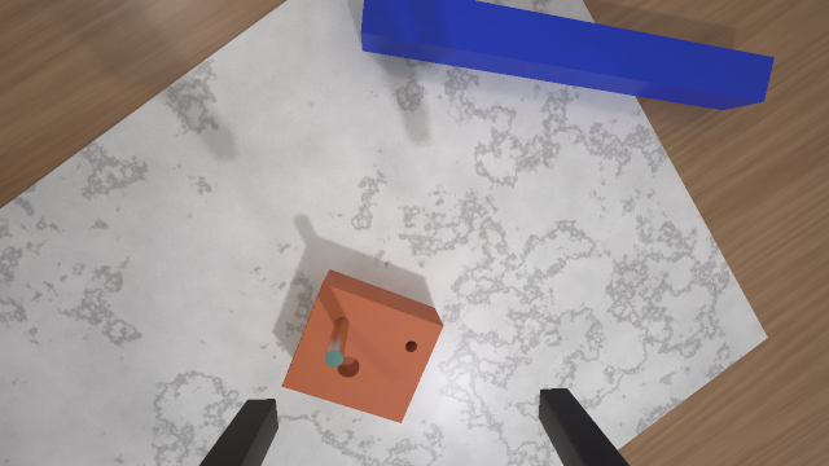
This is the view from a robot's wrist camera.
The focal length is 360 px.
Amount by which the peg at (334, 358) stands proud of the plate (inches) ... 1.5 inches
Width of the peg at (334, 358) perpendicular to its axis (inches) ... 0.3 inches
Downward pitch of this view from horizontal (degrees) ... 80 deg
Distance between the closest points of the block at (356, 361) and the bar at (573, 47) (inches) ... 4.9 inches
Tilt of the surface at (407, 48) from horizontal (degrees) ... 90 deg
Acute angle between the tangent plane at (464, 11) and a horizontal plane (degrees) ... 0 deg
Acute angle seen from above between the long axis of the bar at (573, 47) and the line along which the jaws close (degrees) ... 8 deg
